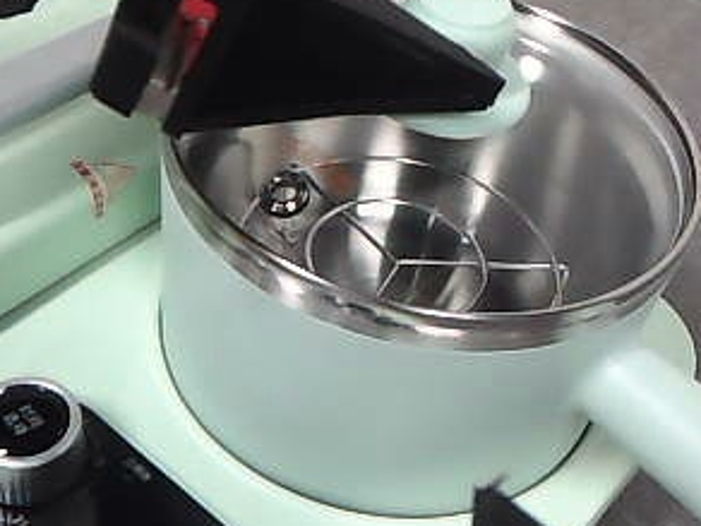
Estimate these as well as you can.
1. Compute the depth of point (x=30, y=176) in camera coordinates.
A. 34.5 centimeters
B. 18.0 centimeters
A. 34.5 centimeters
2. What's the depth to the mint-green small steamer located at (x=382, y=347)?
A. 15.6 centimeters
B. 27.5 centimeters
B. 27.5 centimeters
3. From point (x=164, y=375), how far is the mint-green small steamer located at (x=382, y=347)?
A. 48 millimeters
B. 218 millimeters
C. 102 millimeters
C. 102 millimeters
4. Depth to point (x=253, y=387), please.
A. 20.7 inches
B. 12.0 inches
B. 12.0 inches
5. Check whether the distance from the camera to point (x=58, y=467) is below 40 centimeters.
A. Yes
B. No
A. Yes
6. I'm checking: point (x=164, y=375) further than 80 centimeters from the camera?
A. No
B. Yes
A. No
